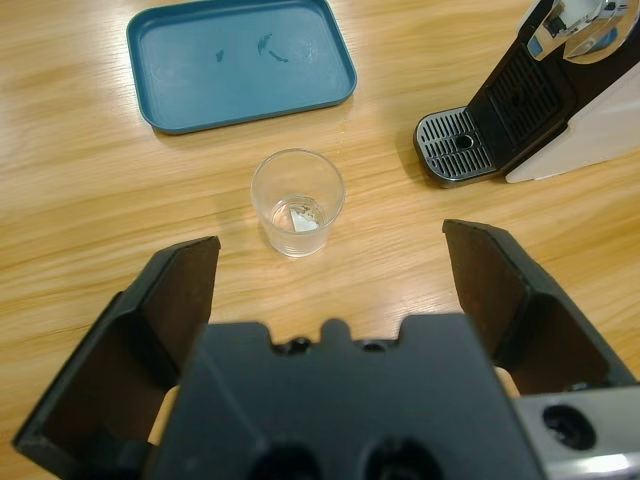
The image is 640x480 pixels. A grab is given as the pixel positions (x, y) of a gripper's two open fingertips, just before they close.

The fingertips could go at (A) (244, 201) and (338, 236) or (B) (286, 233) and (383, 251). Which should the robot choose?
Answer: A

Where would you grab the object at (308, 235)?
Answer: [[244, 200], [350, 208]]

